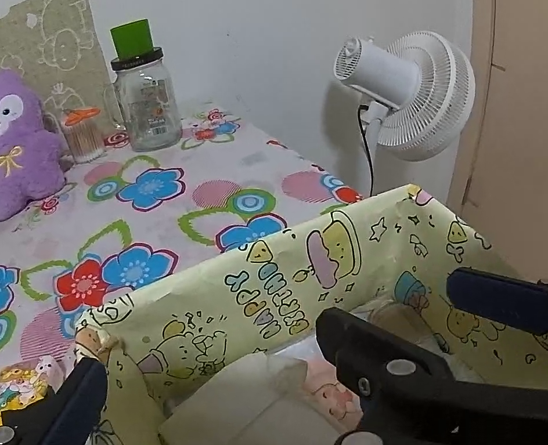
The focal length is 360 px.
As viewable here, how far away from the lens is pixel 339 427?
0.143 metres

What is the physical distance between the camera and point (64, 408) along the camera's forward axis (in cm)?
7.0

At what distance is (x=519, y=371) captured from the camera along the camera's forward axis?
0.141m

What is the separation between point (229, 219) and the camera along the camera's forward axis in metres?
0.340

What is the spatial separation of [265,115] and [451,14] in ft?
2.323

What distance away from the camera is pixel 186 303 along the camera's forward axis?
153 mm

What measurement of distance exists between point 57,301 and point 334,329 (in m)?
0.266

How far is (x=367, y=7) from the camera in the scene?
70.5 cm

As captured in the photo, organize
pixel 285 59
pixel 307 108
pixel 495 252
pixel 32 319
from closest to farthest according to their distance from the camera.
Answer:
pixel 495 252, pixel 32 319, pixel 285 59, pixel 307 108

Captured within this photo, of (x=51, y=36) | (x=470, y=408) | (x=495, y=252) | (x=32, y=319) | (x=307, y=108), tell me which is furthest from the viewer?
(x=307, y=108)

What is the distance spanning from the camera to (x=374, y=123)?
0.679m

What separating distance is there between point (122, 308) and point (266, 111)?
64.0 cm

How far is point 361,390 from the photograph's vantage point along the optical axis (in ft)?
0.268

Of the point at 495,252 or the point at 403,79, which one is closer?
the point at 495,252

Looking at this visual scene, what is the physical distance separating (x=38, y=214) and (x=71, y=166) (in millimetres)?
120

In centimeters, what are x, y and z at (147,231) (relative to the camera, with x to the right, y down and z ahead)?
(-12.4, 0.7, 33.6)

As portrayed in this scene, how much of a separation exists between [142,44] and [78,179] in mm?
205

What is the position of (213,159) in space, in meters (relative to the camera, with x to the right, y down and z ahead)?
(-0.074, -0.080, 0.441)

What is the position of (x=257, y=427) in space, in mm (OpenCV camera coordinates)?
(-5, 89, 138)

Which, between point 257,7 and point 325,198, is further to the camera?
point 257,7

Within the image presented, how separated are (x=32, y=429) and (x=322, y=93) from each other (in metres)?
0.808

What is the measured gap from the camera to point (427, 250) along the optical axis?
0.632 ft

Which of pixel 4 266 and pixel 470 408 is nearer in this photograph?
pixel 470 408
